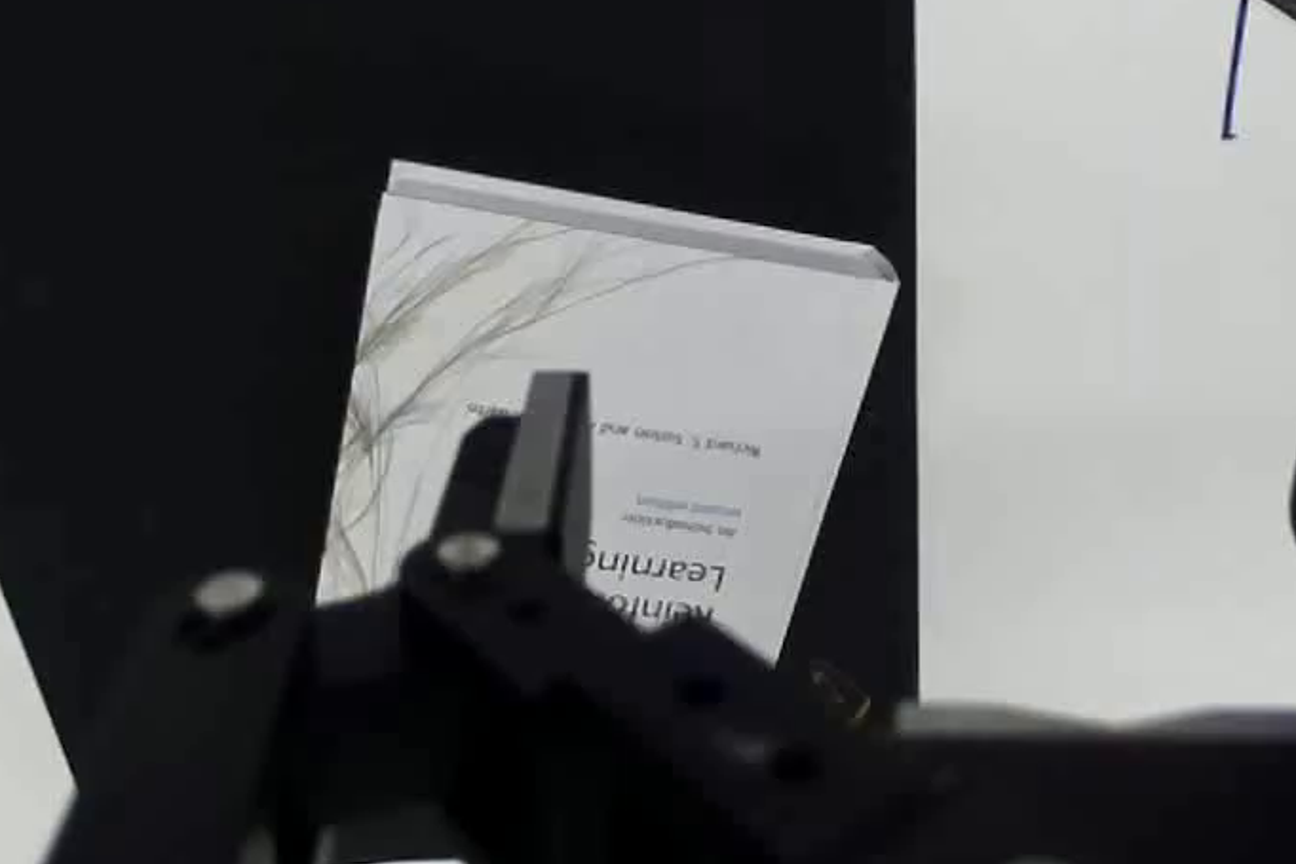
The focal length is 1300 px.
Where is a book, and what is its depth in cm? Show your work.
Pixel: (715, 316)
Edges: (352, 379), (839, 460)
Size in pixels = sqrt((839 - 352)^2 + (460 - 379)^2) = 494 px
Physical size: about 18.1 cm
Distance = focal length * physical size / size in pixels = 1300 * 18.1 / 494 = 47.6 cm
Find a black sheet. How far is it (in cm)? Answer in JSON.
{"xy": [141, 93], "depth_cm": 44.2}
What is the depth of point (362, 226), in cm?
47.1
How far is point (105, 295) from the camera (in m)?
0.470
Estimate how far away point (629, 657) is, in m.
0.096
